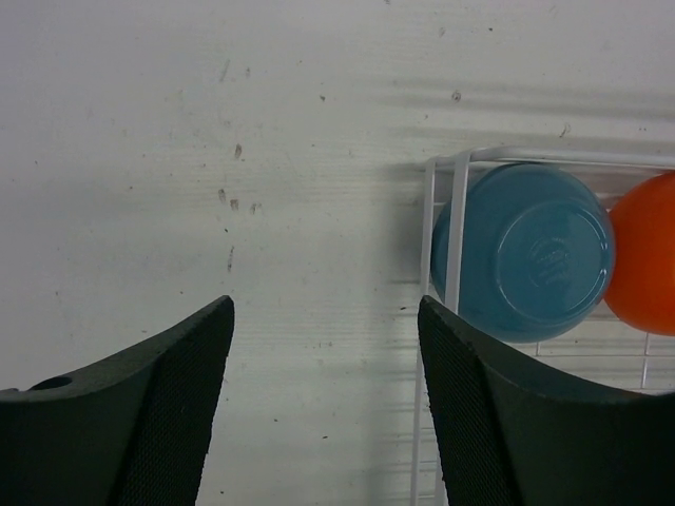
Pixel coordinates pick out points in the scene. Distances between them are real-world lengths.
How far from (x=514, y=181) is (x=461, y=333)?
0.160 m

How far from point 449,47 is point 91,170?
0.885 ft

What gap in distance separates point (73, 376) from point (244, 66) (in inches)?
10.10

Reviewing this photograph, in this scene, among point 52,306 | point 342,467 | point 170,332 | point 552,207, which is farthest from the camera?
point 342,467

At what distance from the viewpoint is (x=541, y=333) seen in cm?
24.3

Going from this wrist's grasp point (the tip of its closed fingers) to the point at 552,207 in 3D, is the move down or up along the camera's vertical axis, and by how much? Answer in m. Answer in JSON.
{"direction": "up", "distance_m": 0.052}

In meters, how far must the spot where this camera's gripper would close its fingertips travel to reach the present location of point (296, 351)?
0.179

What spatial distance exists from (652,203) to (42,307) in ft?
1.382

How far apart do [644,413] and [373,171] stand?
27.3cm

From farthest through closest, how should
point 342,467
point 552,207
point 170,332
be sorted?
point 342,467 → point 552,207 → point 170,332

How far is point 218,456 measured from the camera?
0.325m

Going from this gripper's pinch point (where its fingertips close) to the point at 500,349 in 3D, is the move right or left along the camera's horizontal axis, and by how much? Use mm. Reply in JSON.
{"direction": "right", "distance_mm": 45}

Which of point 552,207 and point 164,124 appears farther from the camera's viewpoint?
point 164,124

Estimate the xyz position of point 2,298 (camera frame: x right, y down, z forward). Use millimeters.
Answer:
(-246, 31, 293)

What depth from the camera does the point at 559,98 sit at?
0.307 m

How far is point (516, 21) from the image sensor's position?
0.297m

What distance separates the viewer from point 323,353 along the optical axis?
32.0cm

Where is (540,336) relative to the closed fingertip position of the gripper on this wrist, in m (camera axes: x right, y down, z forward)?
(0.127, 0.024, 0.099)

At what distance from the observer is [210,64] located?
28.2 centimetres

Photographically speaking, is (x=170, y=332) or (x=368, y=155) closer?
(x=170, y=332)

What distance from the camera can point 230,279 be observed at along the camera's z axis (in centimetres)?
30.5

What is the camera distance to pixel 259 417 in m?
0.323

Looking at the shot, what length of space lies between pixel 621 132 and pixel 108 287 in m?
0.406

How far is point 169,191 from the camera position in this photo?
0.959 ft

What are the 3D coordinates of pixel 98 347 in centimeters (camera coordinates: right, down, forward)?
(-18.3, 6.8, 30.4)

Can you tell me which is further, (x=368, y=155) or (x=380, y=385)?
(x=380, y=385)

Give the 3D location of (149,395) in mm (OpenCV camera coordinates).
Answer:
(-41, 29, 86)
